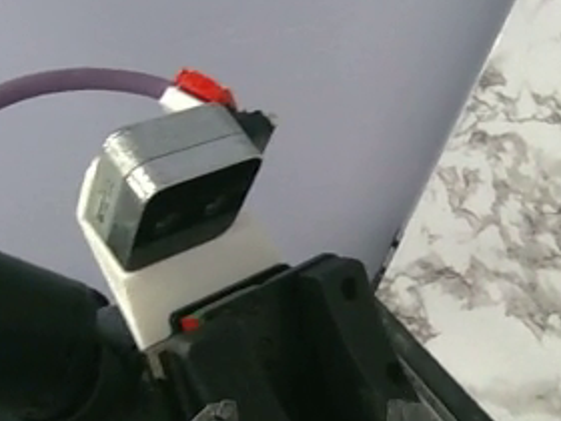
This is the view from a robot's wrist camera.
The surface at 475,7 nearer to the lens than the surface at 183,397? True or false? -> False
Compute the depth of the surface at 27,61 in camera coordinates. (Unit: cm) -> 65.1 cm
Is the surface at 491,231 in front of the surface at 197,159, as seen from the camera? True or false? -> False
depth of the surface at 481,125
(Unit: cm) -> 69.2 cm
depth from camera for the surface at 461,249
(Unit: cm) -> 66.1 cm
